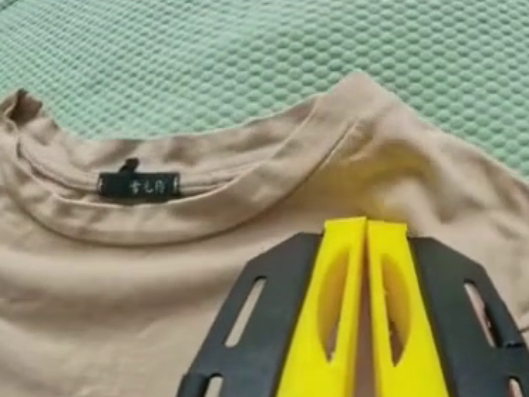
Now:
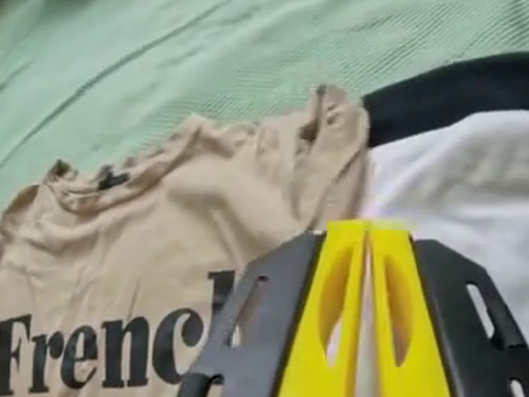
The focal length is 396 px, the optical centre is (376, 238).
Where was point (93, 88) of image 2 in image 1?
out of view
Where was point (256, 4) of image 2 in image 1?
out of view
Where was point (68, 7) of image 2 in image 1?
out of view
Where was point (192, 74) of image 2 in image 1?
out of view
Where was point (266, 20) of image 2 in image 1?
out of view
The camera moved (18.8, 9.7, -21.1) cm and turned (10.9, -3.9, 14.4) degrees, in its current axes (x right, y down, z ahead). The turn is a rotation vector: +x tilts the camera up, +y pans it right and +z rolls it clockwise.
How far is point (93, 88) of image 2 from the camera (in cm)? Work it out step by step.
Same point in image 1: out of view, so can't triangulate
Depth ≈ 51.4 cm
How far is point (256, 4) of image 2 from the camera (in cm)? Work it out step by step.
Same point in image 1: out of view, so can't triangulate
Depth ≈ 53.4 cm
